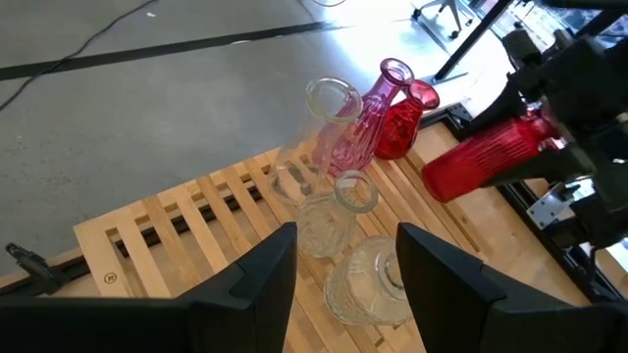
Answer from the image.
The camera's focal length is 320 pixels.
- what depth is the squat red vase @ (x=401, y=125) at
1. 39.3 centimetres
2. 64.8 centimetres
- 1. 39.3 centimetres
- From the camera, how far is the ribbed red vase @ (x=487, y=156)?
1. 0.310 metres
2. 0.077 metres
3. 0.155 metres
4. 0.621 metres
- 1. 0.310 metres
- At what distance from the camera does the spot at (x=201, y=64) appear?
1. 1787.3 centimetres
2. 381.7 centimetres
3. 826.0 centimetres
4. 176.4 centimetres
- 4. 176.4 centimetres
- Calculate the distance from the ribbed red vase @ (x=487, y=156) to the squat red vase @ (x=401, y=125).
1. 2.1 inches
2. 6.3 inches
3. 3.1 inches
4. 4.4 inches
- 4. 4.4 inches
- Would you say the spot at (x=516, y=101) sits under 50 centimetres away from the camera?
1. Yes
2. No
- 1. Yes
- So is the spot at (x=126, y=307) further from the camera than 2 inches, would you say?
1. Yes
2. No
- 2. No
